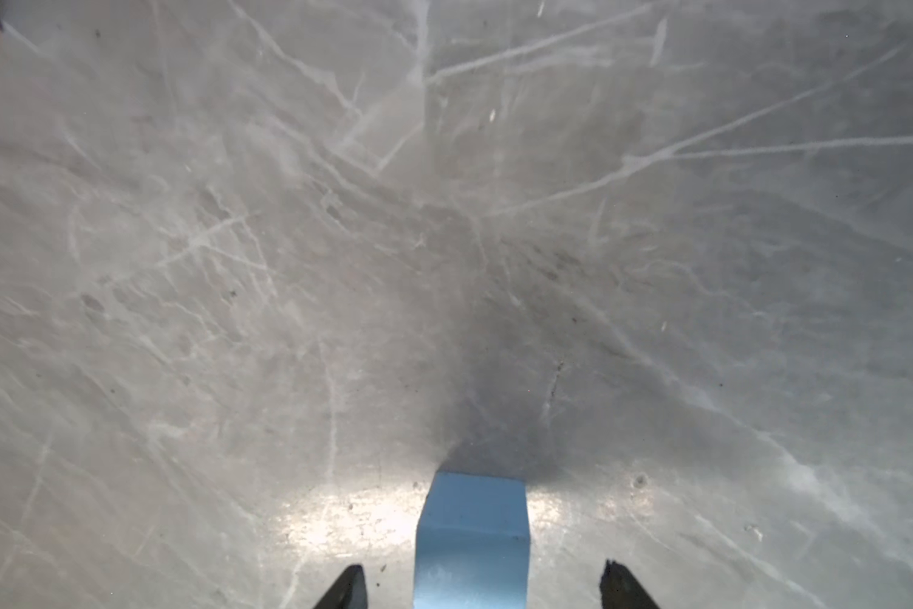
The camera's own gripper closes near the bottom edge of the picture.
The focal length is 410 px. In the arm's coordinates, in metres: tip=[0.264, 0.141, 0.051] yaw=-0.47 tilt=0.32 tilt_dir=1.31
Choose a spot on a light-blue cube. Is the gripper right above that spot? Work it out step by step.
Light-blue cube: at (475, 554)
Going straight down, the gripper lands at: (483, 559)
Gap right in the picture ≈ -0.003 m
Gap up in the picture ≈ 0.001 m
Picture right, in the arm's axes = (cos(yaw), sin(yaw)) = (cos(-0.47), sin(-0.47)) = (0.892, -0.453)
Picture up, in the arm's axes = (-sin(yaw), cos(yaw)) = (0.453, 0.892)
Move = gap right * picture right + gap up * picture up = -0.003 * (0.892, -0.453) + 0.001 * (0.453, 0.892) = (-0.002, 0.002) m
Goal = tip + move = (0.264, 0.141) + (-0.002, 0.002) = (0.262, 0.143) m
Length of the move = sqrt((-0.002)^2 + 0.002^2) = 0.003 m
Lined up (within 0.02 m)? 0.003 < 0.02, so yes
